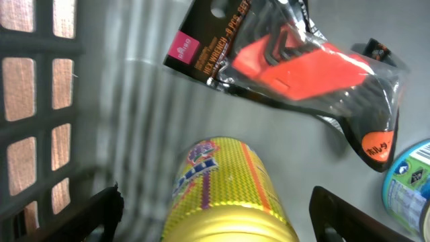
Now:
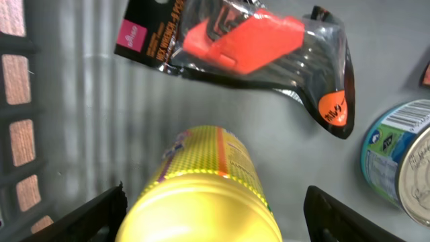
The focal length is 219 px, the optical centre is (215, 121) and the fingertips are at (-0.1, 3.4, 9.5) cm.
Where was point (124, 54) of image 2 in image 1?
[172, 66]
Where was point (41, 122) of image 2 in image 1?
[77, 125]
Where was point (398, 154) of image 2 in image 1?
[427, 190]
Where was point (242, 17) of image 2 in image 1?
[306, 48]
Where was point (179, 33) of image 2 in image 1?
[231, 49]
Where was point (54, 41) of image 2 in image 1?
[97, 42]
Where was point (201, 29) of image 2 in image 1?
[255, 48]
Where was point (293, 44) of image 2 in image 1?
[353, 81]
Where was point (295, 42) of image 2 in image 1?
[356, 80]
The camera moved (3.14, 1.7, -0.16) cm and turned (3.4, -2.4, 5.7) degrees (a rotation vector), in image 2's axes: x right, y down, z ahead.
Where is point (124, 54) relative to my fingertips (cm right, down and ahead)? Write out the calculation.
Match in image 1: (172, 66)
Lens distortion: small
Corrected for the turn = (172, 66) rotated by (-3.4, 2.4, -5.7) degrees = (177, 84)
Shift in x = 177 - 124 = 53 px
Pixels from centre = 177 - 215 = -38 px
Depth = (focal length * move right - pixels from centre * move ahead) / shift = (219 * 3.14 - (-38) * (-0.16)) / 53 = (687.66 - 6.08) / 53 = 681.58 / 53 = 12.9 cm
Right of the camera = (x - centre x) * depth / focal length = (124 - 215) * 12.9 / 219 = -5.4 cm
Down from the camera = (y - centre y) * depth / focal length = (54 - 121) * 12.9 / 219 = -3.9 cm
Offset = (right, down, depth) - fingertips = (-5.4, -3.9, 12.9) - (-0.1, 3.4, 9.5) = (-5.3, -7.3, 3.4) cm
If I closed now, would that point be between the fingertips? no
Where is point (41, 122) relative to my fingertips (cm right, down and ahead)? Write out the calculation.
Match in image 1: (77, 125)
Lens distortion: small
Corrected for the turn = (77, 125) rotated by (-3.4, 2.4, -5.7) degrees = (91, 151)
Shift in x = 91 - 41 = 50 px
Pixels from centre = 91 - 215 = -124 px
Depth = (focal length * move right - pixels from centre * move ahead) / shift = (219 * 3.14 - (-124) * (-0.16)) / 50 = (687.66 - 19.84) / 50 = 667.82 / 50 = 13.4 cm
Right of the camera ≈ -10.8 cm
Down from the camera ≈ 0.1 cm
Offset = (right, down, depth) - fingertips = (-10.8, 0.1, 13.4) - (-0.1, 3.4, 9.5) = (-10.7, -3.3, 3.9) cm
If I closed now, would that point be between the fingertips? no
